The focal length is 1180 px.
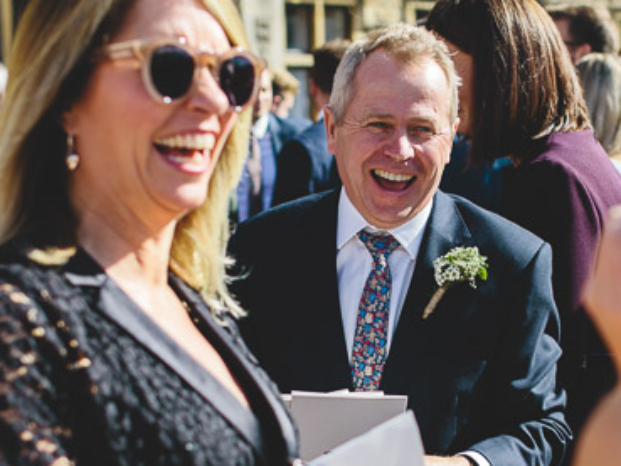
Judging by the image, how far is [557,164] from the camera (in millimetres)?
3615

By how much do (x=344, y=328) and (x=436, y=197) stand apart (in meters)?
0.45

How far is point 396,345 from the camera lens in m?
2.84

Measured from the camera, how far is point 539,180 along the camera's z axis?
3.62 m

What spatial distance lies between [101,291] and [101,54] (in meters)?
0.37

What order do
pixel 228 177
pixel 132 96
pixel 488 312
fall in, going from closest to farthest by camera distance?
pixel 132 96
pixel 228 177
pixel 488 312

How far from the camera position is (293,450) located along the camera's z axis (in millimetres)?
1867

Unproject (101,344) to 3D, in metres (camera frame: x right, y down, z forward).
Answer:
(-0.29, 0.16, 1.68)

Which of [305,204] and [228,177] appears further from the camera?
[305,204]

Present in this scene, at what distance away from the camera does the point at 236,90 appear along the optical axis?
1.96 m

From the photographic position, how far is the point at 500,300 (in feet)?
9.40

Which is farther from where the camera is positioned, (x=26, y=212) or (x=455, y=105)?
(x=455, y=105)

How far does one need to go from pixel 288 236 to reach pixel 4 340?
151 cm

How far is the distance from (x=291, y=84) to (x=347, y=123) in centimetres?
708

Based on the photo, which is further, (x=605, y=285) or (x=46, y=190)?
(x=46, y=190)

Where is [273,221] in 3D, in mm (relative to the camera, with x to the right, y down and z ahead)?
(-95, -30, 3123)

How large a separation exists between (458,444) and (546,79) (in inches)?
58.1

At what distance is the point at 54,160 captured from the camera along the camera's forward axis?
6.15ft

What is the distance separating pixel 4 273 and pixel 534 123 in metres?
2.44

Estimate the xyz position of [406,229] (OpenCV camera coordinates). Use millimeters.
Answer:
(244, -8, 2997)

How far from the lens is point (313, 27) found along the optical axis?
16.7 metres

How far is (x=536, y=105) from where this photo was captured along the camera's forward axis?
3.77m

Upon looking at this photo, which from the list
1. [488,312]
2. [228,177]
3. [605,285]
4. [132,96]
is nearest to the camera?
[605,285]
